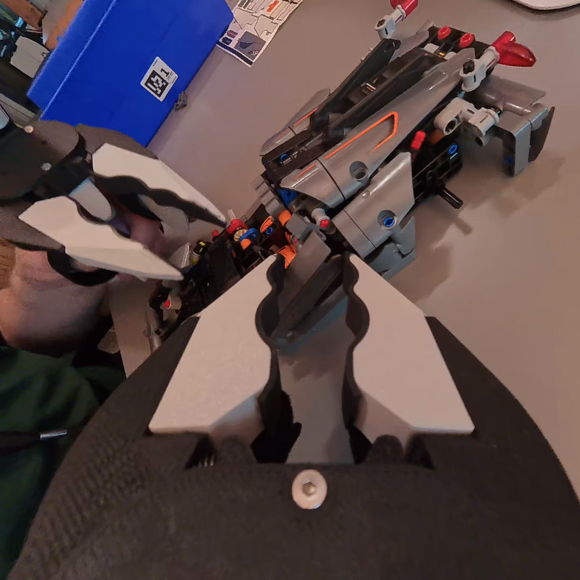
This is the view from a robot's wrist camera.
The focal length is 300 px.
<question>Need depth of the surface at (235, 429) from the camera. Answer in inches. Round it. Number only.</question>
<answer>3</answer>
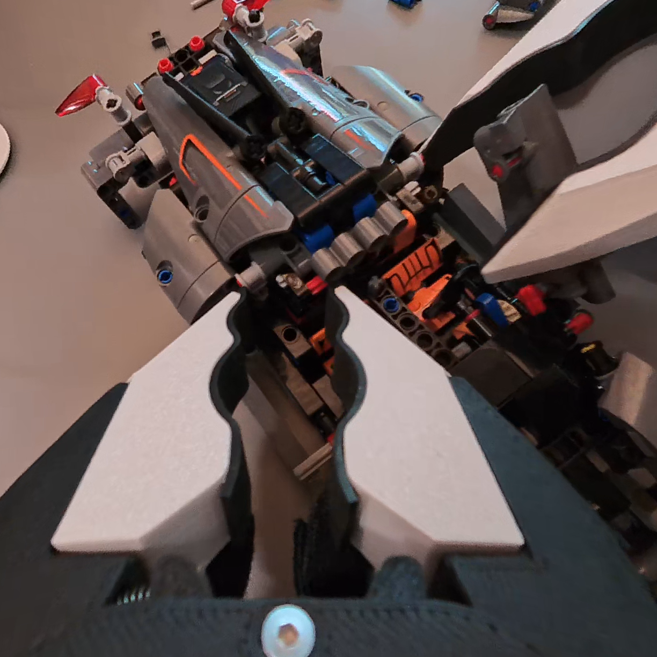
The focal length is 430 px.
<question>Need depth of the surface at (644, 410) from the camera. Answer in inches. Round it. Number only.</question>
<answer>4</answer>
